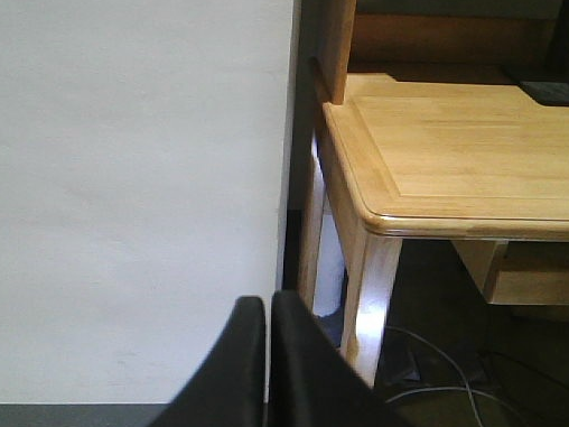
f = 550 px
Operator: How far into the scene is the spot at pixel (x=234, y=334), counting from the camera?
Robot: 3.9 inches
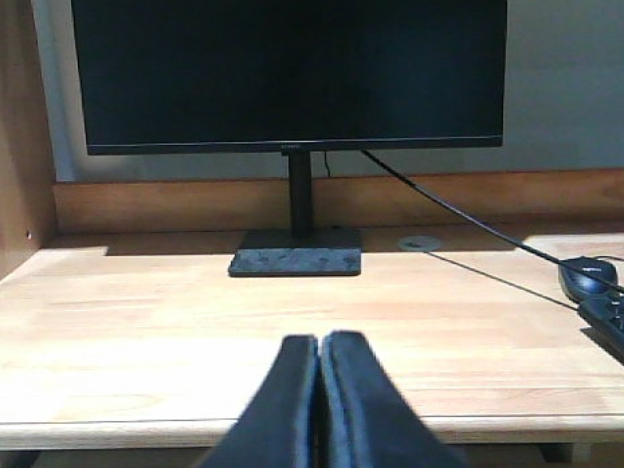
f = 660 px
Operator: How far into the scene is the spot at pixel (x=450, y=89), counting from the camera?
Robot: 32.2 inches
